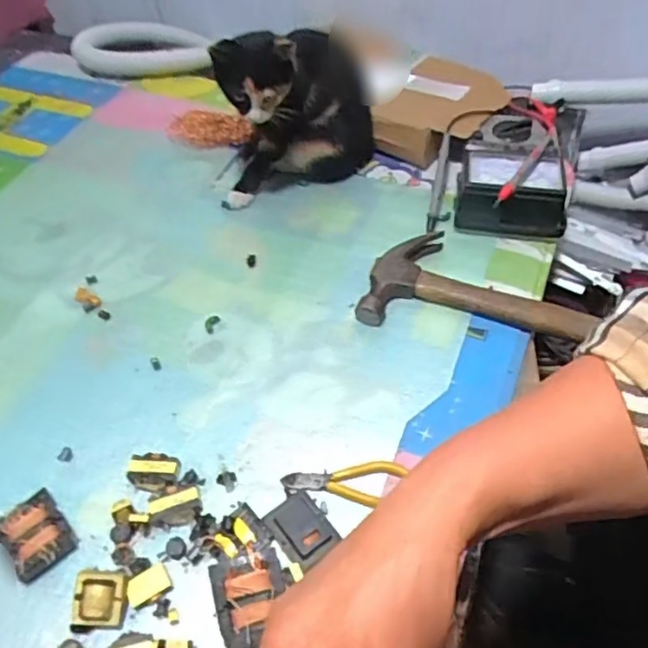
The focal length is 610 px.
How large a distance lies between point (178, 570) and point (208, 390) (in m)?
0.164

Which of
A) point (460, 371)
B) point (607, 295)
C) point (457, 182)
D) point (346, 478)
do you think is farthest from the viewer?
point (607, 295)

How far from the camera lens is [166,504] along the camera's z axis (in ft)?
1.606

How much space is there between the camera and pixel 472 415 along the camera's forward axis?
539 mm

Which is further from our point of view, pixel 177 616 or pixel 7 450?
pixel 7 450

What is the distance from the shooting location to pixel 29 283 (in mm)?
665

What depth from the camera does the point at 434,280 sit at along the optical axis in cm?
61.3

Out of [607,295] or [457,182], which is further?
[607,295]

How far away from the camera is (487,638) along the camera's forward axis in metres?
0.653

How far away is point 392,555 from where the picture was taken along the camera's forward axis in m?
0.257

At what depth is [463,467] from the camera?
0.932 feet

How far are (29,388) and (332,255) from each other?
33.5cm

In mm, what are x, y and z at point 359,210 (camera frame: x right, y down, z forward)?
(41, -129, 694)

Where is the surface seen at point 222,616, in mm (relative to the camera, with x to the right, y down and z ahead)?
(-73, 210, 436)

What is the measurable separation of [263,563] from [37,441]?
0.248m

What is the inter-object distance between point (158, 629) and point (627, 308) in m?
0.389

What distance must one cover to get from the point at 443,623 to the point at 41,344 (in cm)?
50.9

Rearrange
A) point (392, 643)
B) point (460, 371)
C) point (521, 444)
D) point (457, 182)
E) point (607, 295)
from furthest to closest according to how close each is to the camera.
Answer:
point (607, 295) → point (457, 182) → point (460, 371) → point (521, 444) → point (392, 643)

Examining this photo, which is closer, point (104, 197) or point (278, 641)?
point (278, 641)

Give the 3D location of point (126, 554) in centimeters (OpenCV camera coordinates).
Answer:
(-15.5, 18.2, 47.9)

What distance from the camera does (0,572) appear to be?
18.83 inches

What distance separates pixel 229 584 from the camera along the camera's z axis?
441 millimetres

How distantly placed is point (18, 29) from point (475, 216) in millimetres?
913
